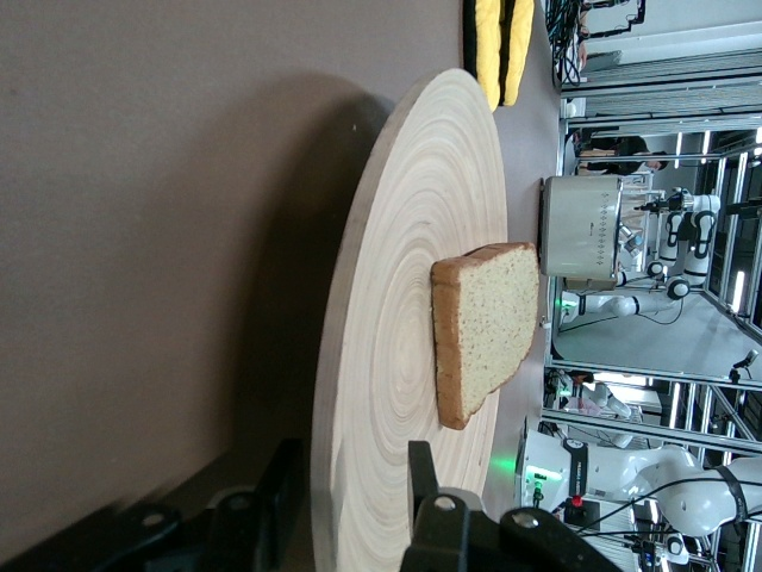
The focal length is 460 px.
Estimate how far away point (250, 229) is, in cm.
15.0
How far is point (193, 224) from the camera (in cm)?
12.7
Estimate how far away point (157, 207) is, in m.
0.116
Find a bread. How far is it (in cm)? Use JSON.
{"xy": [485, 291], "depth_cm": 31.7}
